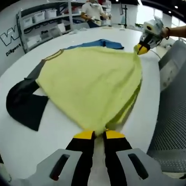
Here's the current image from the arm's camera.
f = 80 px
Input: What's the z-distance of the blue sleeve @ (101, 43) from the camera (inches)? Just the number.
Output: 15.2
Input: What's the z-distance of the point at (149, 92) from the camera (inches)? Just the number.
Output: 6.7
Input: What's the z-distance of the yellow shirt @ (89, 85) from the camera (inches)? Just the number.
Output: 7.4
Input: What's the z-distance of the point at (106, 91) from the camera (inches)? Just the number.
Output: 6.7
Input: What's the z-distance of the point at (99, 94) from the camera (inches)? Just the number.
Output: 6.6
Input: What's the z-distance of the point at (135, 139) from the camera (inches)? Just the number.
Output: 4.3
